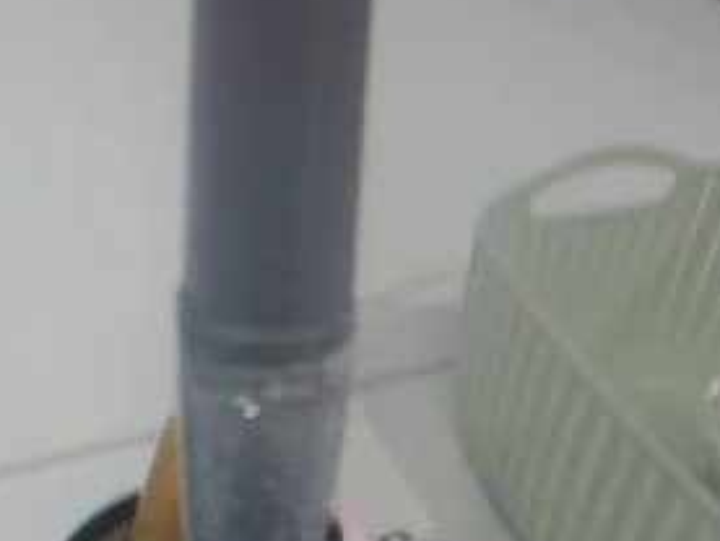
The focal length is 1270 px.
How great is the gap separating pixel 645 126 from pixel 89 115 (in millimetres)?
312

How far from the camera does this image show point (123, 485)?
442 millimetres

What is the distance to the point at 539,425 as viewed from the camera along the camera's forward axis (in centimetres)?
42.3

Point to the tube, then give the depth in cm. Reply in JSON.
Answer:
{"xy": [271, 248], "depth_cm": 9.2}

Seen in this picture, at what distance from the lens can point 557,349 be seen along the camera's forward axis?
1.331 ft

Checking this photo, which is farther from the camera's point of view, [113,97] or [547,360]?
[113,97]

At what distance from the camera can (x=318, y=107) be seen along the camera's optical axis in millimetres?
89

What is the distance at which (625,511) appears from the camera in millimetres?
389

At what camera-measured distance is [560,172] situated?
47.8 cm

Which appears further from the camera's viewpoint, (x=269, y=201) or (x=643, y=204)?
(x=643, y=204)

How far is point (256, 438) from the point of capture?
0.099 meters

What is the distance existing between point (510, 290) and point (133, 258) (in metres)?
0.192

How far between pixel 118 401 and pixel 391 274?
15.6cm

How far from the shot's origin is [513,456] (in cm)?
44.3

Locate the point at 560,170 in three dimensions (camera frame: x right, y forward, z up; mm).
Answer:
(72, 478, 36)

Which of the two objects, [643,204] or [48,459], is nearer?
[48,459]

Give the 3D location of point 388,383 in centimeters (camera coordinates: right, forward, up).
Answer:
(1.1, 51.8, -4.6)
